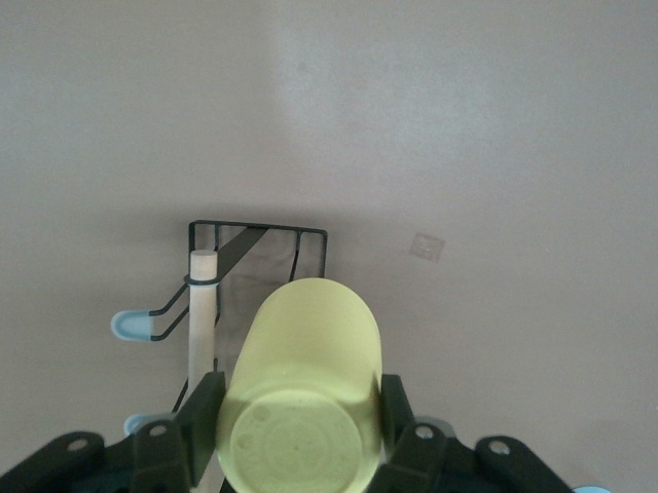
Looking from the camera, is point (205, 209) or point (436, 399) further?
point (436, 399)

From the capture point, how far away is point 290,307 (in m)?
0.173

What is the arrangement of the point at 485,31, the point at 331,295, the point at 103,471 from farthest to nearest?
the point at 485,31 → the point at 331,295 → the point at 103,471

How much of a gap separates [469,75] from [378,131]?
93mm

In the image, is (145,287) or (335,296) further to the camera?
(145,287)

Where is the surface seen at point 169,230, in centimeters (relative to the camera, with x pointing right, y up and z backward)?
(-15.7, 1.7, -38.4)

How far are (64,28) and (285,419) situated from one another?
0.400 m

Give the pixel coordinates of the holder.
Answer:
[239, 250]

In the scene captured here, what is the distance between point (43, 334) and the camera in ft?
1.346

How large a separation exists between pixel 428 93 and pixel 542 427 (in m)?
0.365

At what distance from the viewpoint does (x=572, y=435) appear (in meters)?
0.423

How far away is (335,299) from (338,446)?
7.1 cm

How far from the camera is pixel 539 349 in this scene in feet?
1.321

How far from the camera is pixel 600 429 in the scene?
420 millimetres

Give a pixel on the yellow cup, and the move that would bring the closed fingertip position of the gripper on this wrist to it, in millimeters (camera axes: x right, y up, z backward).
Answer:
(303, 381), offset (2, 18, 39)

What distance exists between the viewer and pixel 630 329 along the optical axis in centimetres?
39.6

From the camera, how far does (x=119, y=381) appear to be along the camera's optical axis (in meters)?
0.420

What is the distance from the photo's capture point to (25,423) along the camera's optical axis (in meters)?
0.432

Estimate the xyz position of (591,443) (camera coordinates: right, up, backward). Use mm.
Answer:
(280, -210, -424)
